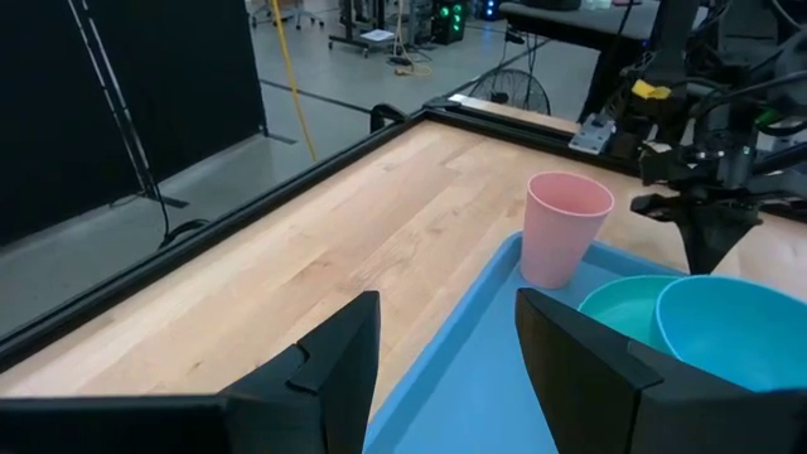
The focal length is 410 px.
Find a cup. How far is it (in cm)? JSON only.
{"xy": [564, 227], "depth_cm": 40.0}
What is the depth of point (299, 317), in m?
0.402
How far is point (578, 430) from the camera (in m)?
0.076
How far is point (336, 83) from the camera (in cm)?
368.7
